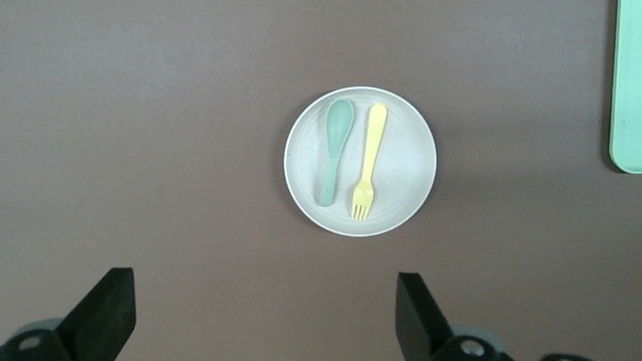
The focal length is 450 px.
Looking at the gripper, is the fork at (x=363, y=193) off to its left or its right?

right

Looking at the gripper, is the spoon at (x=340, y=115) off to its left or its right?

right

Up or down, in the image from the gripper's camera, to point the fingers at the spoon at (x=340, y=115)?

up

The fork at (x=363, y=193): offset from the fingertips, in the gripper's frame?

right by 10.3 cm, down by 6.3 cm, forward by 43.1 cm

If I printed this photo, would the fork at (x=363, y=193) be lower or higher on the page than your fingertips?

higher

